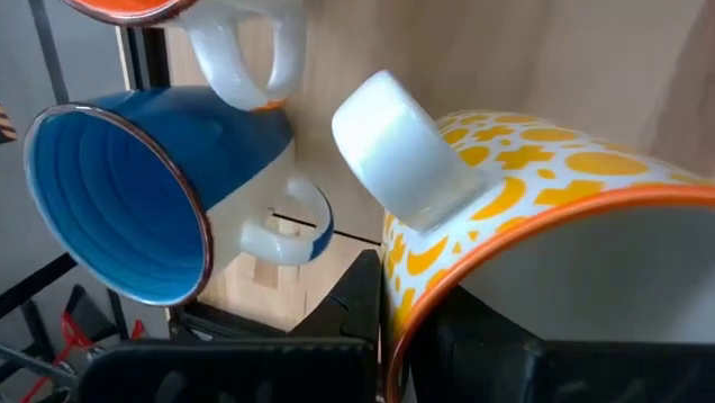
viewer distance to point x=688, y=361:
4cm
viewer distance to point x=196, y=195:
12cm
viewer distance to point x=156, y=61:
26cm
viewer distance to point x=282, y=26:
15cm
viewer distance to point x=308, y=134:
22cm
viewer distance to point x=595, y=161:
7cm
